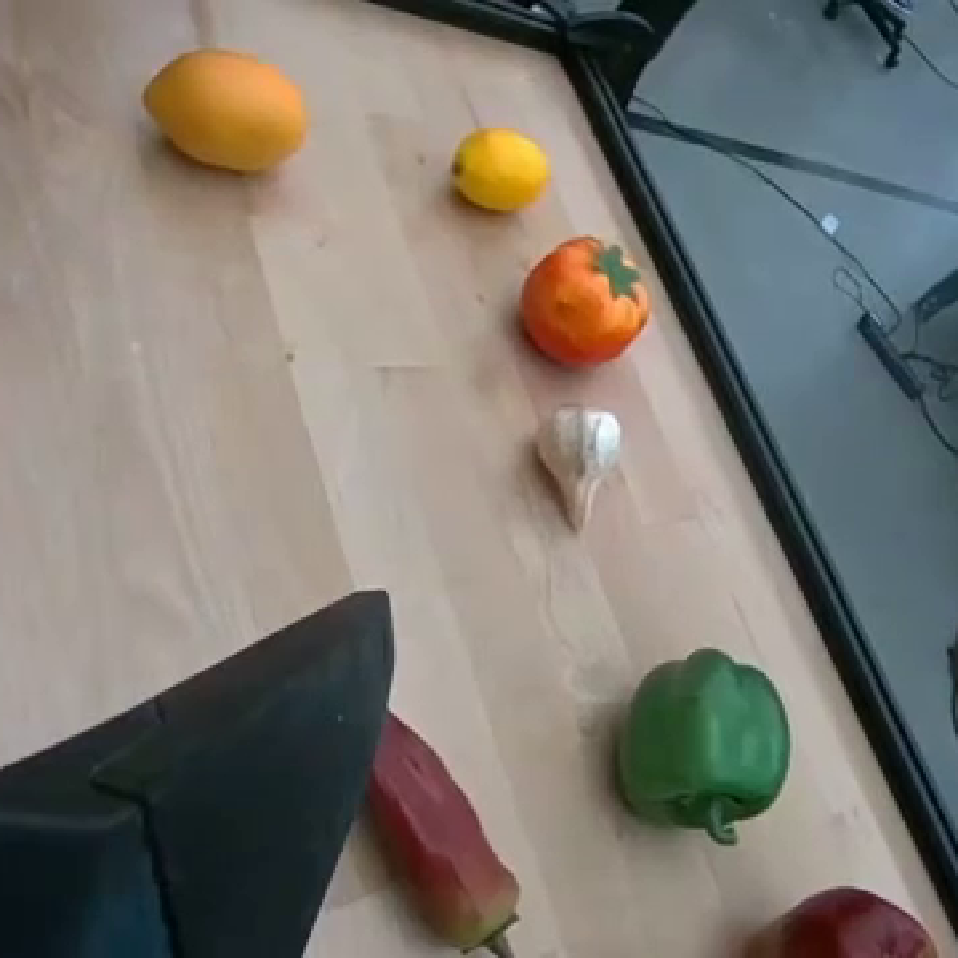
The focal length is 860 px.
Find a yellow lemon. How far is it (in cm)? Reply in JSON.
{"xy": [501, 171], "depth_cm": 55.2}
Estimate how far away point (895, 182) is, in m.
3.347
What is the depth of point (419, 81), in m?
0.612
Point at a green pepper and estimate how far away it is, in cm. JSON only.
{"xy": [701, 749], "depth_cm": 39.1}
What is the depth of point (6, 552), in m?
0.331
